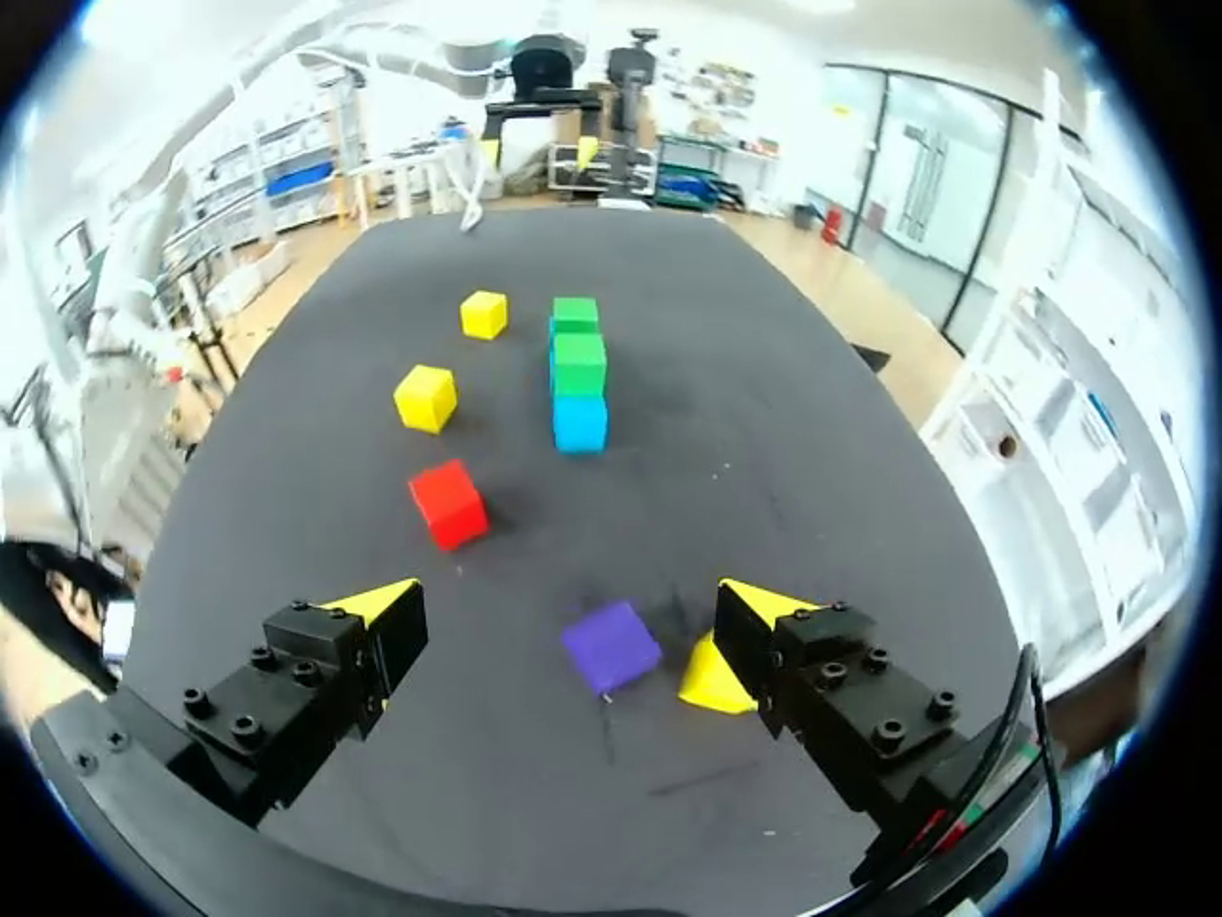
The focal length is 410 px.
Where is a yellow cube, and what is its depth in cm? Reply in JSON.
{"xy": [426, 396], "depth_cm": 24.4}
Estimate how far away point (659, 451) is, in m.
0.262
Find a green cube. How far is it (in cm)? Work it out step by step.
Location: (579, 373)
Opposite edges: (580, 335), (580, 394)
Span in pixels = 394 − 335 = 59 px
True span ≈ 3.7 cm
Distance from the camera = focal length × true span ÷ span in pixels = 410 × 3.7 ÷ 59 = 25.7 cm
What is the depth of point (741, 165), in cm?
338.4
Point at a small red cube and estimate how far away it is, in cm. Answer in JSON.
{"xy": [447, 497], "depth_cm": 19.5}
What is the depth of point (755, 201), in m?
3.641
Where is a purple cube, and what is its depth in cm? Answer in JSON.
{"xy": [613, 648], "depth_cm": 14.9}
